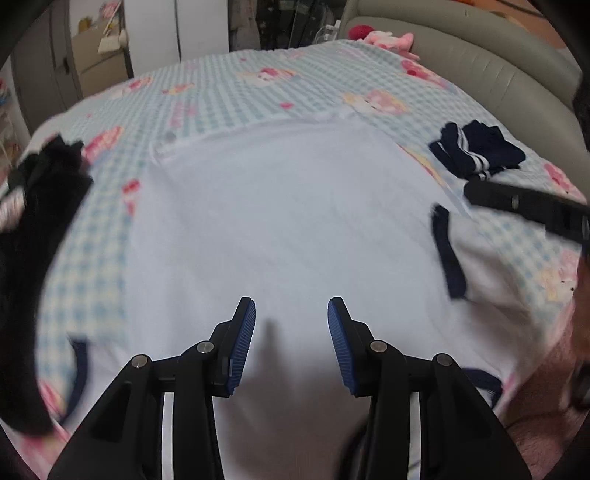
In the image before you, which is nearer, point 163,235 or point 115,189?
point 163,235

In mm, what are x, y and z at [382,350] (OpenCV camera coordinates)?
(34, 39, 72)

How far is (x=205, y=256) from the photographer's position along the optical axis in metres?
0.194

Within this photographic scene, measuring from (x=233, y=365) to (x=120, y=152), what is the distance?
421 millimetres

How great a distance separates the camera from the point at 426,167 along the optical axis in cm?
30.3

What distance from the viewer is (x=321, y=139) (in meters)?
0.321

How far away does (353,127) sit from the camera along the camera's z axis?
0.357 metres

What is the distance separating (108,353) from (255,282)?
0.488ft

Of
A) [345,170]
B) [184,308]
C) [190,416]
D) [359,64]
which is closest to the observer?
[190,416]

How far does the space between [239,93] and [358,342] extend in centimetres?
54.5

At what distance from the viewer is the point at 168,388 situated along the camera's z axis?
0.213 feet

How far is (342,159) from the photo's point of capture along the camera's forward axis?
0.294 meters

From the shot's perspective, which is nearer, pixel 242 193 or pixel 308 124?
pixel 242 193

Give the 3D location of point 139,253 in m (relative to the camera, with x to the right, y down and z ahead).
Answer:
(-0.148, 0.009, 0.190)

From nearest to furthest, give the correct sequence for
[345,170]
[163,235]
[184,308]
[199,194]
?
[184,308], [163,235], [199,194], [345,170]

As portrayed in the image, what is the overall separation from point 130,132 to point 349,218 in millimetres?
460

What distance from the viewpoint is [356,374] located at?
0.216 feet

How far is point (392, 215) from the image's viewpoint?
0.785 feet

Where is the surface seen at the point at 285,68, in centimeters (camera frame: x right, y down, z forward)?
(-0.9, -56.4, 57.0)

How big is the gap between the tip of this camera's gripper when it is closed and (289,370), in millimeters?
57

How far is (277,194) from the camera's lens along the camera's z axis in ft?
0.809

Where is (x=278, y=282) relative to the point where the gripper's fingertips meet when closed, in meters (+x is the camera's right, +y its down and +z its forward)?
(-0.009, -0.003, 0.058)

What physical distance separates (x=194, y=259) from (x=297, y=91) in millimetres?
471

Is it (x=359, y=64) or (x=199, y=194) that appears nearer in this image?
(x=199, y=194)

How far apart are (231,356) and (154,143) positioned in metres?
0.385

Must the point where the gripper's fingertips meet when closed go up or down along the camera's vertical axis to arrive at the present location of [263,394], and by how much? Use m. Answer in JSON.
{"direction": "down", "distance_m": 0.070}

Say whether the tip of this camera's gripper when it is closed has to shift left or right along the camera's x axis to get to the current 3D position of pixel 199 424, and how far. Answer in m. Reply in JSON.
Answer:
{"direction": "left", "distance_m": 0.025}
